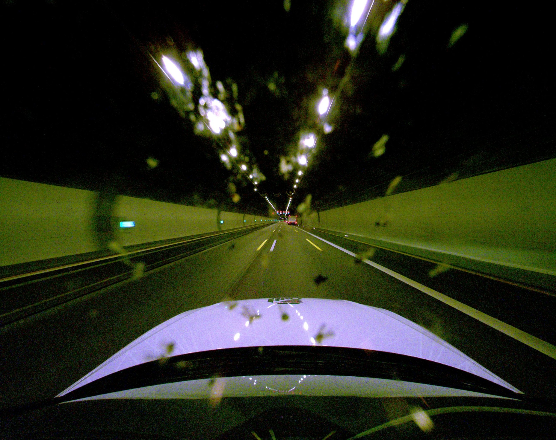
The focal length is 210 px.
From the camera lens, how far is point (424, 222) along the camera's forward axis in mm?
10539

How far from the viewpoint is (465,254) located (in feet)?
26.0

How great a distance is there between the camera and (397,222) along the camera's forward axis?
42.7ft

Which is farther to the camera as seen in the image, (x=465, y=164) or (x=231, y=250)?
(x=231, y=250)

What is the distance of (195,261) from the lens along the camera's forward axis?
7.89m

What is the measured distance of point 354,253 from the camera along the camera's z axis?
9.32 meters

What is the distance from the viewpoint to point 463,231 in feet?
26.9

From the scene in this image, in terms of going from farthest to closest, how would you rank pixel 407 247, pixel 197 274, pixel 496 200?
pixel 407 247, pixel 496 200, pixel 197 274

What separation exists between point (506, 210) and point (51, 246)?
662 inches

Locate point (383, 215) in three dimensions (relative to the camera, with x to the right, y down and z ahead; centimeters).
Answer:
(724, -21, 1489)

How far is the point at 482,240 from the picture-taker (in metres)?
7.38

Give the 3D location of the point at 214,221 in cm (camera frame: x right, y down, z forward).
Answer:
(-950, 43, 2938)

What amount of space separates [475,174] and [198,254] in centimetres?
1138

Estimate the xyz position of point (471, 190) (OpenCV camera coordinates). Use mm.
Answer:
(7063, -1048, 7739)

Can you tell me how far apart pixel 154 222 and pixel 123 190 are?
406cm

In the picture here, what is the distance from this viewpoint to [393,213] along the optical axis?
531 inches

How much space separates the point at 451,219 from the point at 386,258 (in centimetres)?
355

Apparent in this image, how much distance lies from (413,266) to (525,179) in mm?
3938

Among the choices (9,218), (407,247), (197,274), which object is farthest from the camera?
(407,247)

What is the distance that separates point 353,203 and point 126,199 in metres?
18.1

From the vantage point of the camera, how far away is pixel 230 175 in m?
24.4

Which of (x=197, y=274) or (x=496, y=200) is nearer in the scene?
(x=197, y=274)

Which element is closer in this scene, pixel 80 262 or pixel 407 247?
pixel 80 262
